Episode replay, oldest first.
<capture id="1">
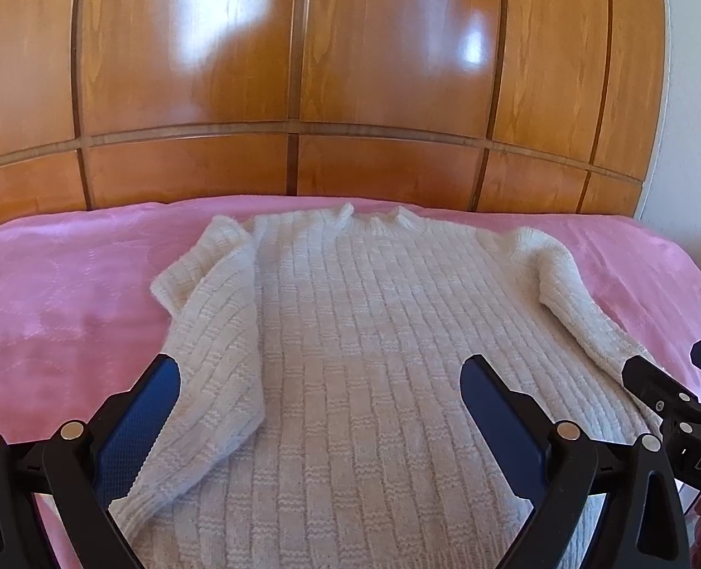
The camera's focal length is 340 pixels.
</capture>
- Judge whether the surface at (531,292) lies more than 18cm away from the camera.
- Yep.
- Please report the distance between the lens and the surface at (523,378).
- About 27.2cm.
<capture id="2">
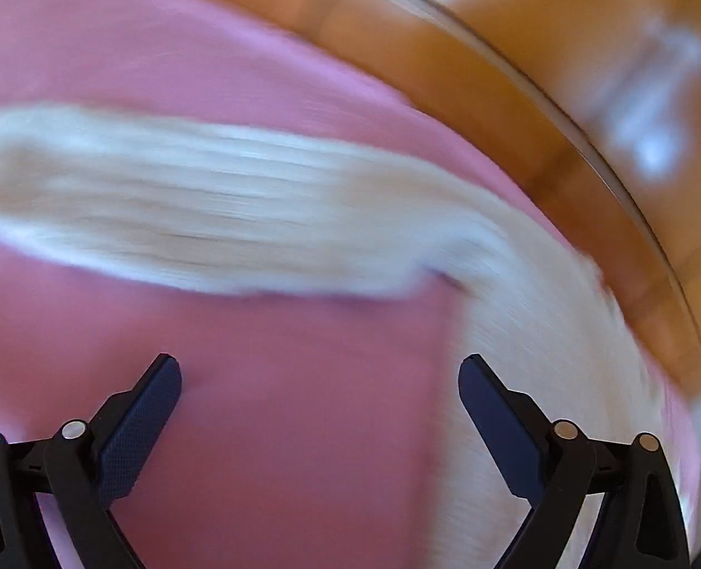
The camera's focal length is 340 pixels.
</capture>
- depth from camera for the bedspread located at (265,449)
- About 11.4cm.
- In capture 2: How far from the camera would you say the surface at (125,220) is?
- About 12.7cm.
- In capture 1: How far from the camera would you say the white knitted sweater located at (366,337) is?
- About 30.4cm.
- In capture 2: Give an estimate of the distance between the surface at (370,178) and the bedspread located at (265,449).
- About 16.8cm.
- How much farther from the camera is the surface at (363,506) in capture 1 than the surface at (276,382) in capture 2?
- 4.7cm.
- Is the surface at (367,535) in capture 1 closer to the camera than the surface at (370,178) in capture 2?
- Yep.
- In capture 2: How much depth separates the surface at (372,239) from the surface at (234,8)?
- About 15.6cm.
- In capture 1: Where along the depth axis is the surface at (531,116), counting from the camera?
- About 61.5cm.
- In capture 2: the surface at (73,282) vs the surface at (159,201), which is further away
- The surface at (159,201).
